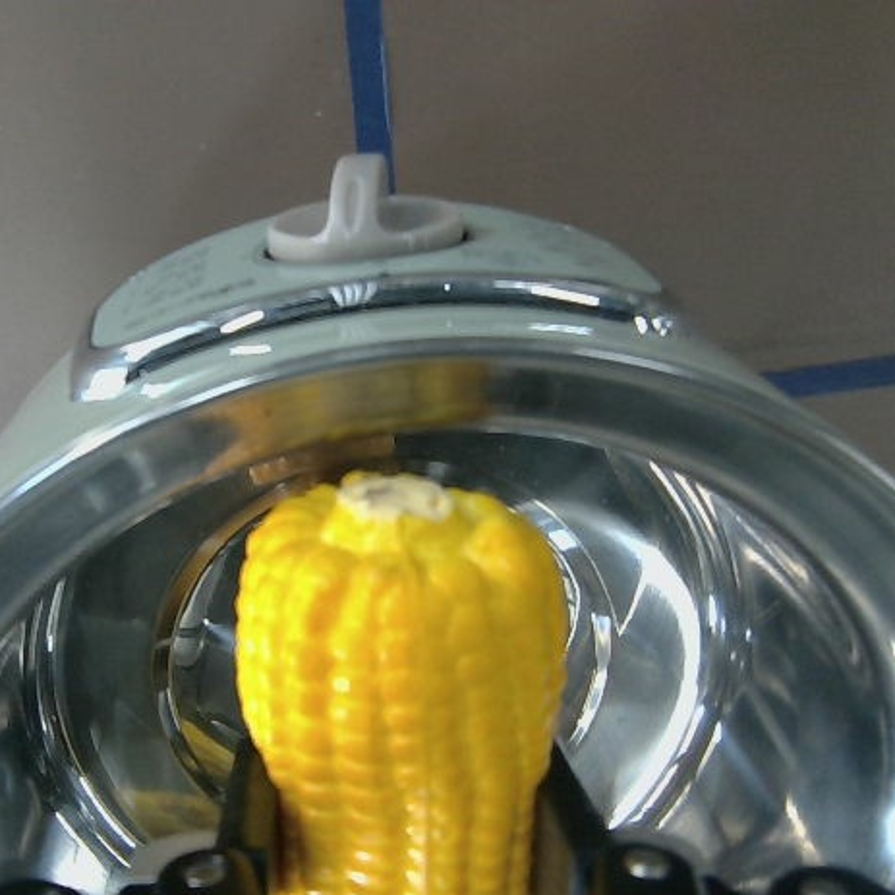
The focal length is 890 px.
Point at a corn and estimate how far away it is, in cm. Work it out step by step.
Pixel: (401, 604)
Opposite edges: (242, 700), (559, 700)
Size in the image = 559 − 242 = 317 px
Actual size ≈ 5.0 cm
Depth = focal length × actual size / size in the image = 890 × 5.0 / 317 = 14.0 cm
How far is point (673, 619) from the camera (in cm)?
24.3
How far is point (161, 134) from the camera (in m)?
0.248
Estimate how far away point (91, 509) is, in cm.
14.4
